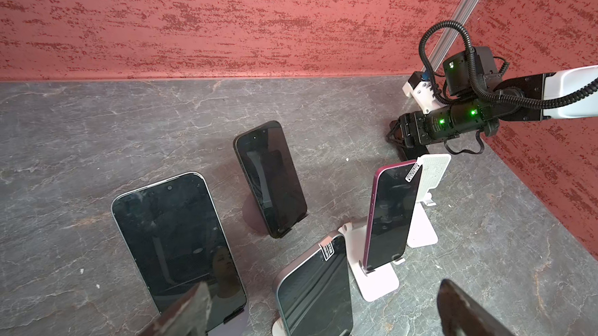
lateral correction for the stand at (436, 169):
Right
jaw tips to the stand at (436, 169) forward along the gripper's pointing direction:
0.278 metres
